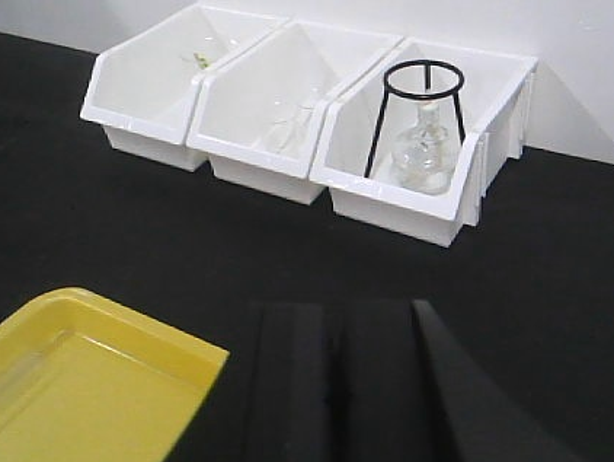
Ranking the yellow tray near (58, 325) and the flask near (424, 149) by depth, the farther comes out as the flask.
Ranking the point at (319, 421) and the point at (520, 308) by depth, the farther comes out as the point at (520, 308).
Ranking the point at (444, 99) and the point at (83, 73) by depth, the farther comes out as the point at (83, 73).
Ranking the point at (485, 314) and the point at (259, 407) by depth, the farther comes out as the point at (485, 314).
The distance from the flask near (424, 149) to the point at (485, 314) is 0.198 m.
